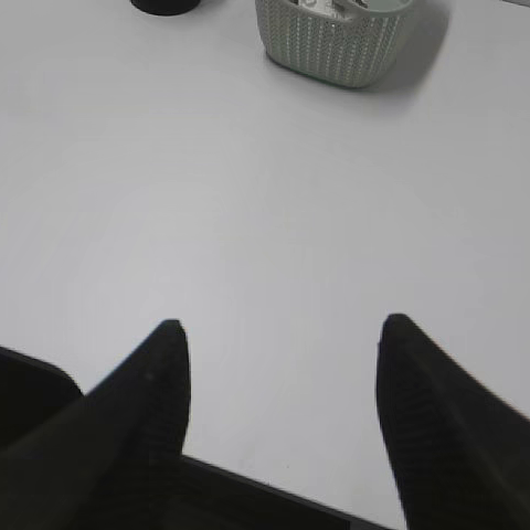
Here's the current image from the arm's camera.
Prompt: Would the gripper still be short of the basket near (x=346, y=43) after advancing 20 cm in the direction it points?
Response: yes

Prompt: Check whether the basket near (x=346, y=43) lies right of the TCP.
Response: yes

